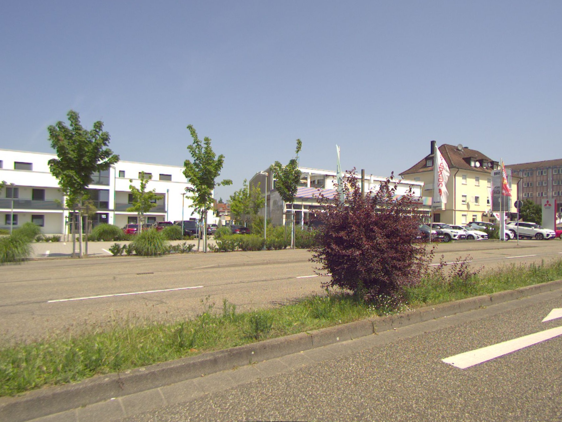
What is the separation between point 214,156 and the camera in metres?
15.8

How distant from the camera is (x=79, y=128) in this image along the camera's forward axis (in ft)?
42.4

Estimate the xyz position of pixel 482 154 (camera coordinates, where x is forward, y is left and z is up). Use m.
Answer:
(60.35, -35.11, 9.45)

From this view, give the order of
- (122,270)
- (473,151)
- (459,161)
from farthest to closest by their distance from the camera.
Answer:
(473,151)
(459,161)
(122,270)

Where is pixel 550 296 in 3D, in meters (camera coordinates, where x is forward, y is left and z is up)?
(6.55, -5.13, -1.57)

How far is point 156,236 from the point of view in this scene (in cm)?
1438

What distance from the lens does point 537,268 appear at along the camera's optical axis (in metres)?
8.67

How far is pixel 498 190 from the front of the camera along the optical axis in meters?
30.2

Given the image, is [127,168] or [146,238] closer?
[146,238]

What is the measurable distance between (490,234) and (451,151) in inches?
1079

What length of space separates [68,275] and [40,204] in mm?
37058

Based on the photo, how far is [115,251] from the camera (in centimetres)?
1426

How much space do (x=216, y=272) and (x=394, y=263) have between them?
256 inches

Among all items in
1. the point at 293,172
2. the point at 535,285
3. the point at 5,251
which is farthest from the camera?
the point at 293,172

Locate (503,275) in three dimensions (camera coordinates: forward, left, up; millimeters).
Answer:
(7529, -4863, -1343)

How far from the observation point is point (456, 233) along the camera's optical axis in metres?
28.0

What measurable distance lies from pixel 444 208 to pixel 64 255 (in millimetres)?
50125

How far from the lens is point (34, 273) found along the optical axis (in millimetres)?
9730

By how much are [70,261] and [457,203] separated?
5160 cm

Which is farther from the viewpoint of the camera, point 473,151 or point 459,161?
point 473,151

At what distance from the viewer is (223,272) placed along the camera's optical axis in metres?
10.4

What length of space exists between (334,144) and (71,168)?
45.1ft

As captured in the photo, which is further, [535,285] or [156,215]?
[156,215]
